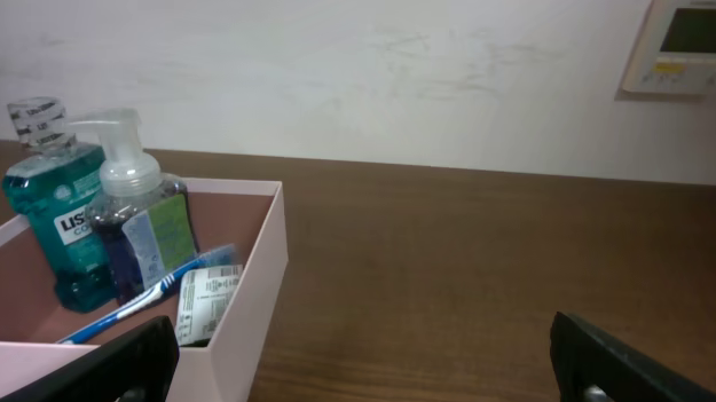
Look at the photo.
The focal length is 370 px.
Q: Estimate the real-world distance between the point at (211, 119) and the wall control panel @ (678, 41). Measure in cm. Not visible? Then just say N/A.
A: 70.5 cm
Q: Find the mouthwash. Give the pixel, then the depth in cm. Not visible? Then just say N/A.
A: (48, 225), 27.2 cm
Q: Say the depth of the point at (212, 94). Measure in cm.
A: 59.9 cm
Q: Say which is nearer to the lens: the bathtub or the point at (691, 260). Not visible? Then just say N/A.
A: N/A
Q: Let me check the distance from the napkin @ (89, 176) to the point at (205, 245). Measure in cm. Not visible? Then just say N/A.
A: N/A
